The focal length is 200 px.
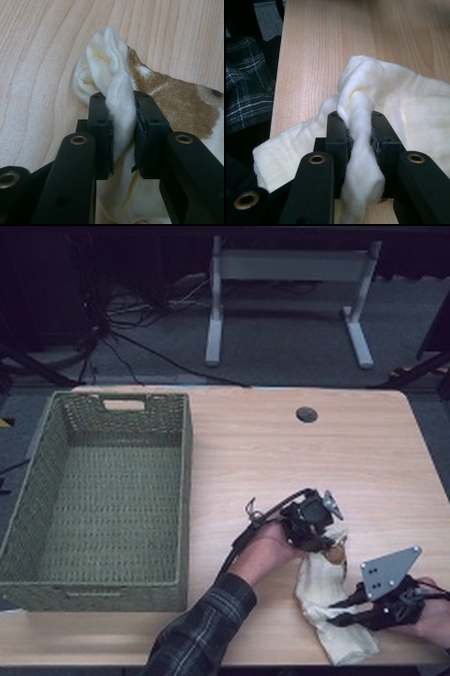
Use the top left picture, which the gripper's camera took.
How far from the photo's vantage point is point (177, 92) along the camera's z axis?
105 mm

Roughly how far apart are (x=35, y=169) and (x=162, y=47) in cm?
10.5

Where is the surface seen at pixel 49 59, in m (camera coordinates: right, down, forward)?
(-0.038, -0.032, 0.122)

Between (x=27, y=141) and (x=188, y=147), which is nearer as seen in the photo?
(x=188, y=147)

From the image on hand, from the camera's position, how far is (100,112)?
0.086 m

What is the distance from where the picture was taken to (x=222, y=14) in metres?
0.145

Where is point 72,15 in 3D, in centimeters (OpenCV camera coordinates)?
(-2.6, -6.4, 13.3)

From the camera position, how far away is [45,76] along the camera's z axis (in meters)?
0.118

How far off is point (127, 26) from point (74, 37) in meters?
0.035

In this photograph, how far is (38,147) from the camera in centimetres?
10.5

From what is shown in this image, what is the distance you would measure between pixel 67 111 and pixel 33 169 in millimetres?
35

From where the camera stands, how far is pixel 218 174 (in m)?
0.058

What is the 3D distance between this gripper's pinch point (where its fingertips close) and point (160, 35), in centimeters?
6.2

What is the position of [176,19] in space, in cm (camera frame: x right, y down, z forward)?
(4.4, -6.3, 14.0)

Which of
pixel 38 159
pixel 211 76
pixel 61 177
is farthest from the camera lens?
pixel 211 76

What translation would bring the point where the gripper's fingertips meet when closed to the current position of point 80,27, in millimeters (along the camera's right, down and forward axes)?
(-26, -57, 19)

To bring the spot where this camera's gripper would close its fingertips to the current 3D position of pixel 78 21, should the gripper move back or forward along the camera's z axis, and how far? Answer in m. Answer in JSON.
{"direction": "forward", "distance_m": 0.021}

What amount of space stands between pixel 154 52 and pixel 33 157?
0.312 ft

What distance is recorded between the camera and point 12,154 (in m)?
0.103

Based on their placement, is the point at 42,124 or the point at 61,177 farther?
the point at 42,124

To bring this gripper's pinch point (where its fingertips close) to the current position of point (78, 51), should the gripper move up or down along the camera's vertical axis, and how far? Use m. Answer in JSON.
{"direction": "up", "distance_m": 0.039}

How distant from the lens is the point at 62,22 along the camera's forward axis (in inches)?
5.15

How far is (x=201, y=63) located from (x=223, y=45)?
23 millimetres

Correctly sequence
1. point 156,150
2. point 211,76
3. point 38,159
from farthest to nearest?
point 211,76
point 38,159
point 156,150

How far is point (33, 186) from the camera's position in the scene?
0.199ft

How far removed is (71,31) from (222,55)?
0.326 feet
